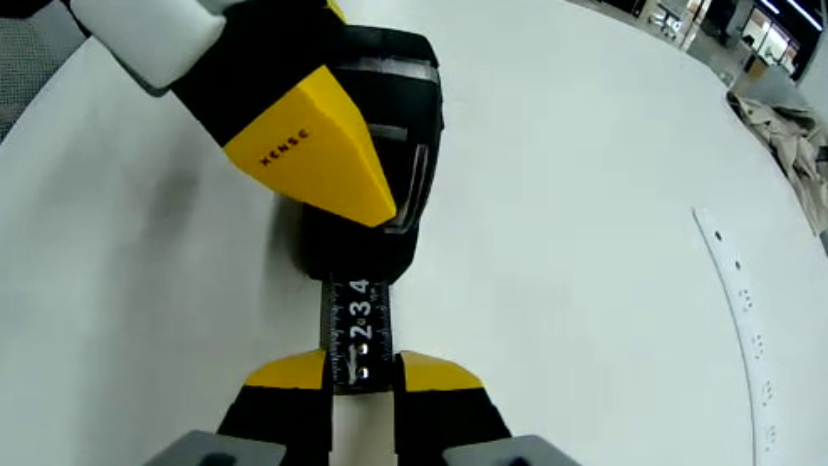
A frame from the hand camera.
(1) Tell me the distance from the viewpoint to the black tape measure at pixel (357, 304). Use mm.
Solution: 125 mm
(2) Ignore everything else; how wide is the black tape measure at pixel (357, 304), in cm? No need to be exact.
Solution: 2 cm
